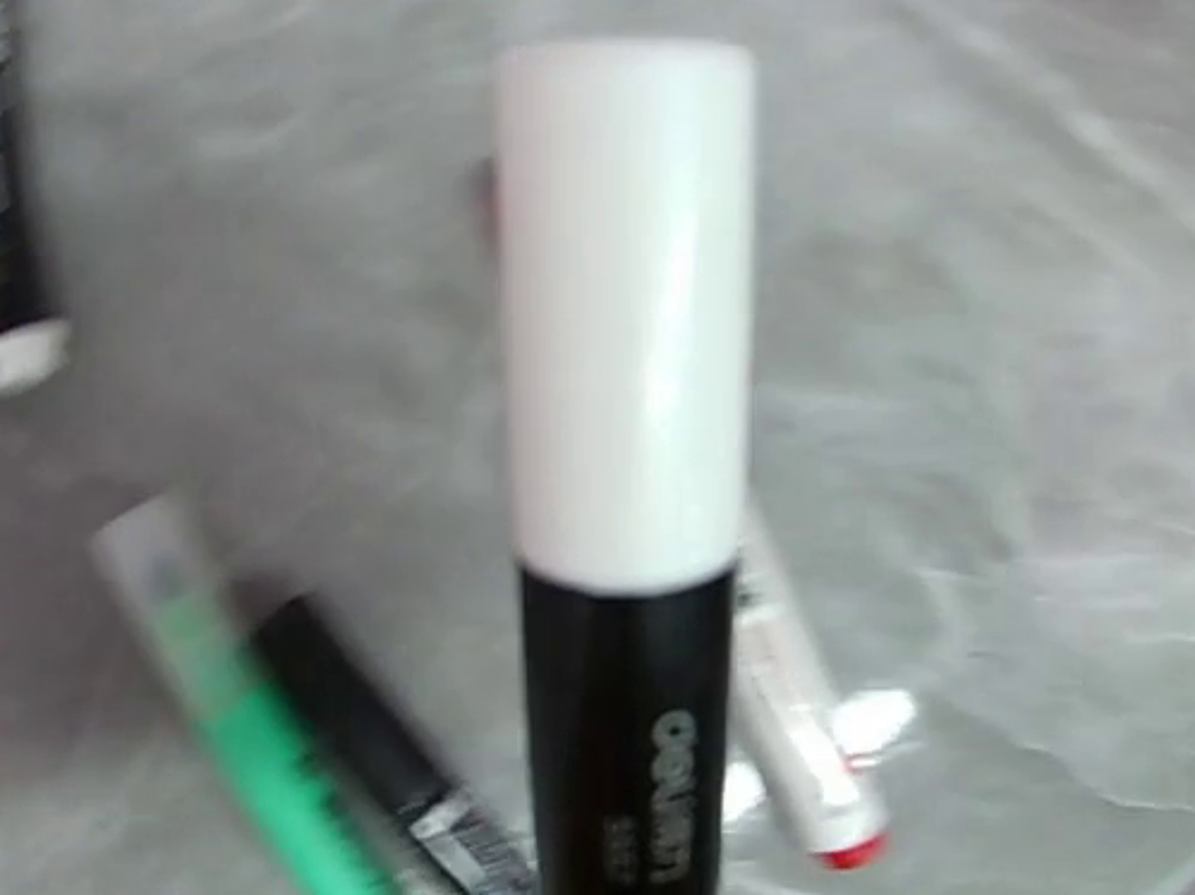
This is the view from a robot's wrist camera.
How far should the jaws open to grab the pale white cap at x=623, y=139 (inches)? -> Just about 0.5 inches.
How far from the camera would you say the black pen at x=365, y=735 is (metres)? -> Around 0.158 metres.
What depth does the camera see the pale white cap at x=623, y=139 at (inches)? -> Maybe 2.0 inches.
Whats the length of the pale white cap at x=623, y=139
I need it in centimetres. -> Maybe 3.1 centimetres.
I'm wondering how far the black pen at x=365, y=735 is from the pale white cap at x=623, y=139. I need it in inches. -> roughly 5.1 inches
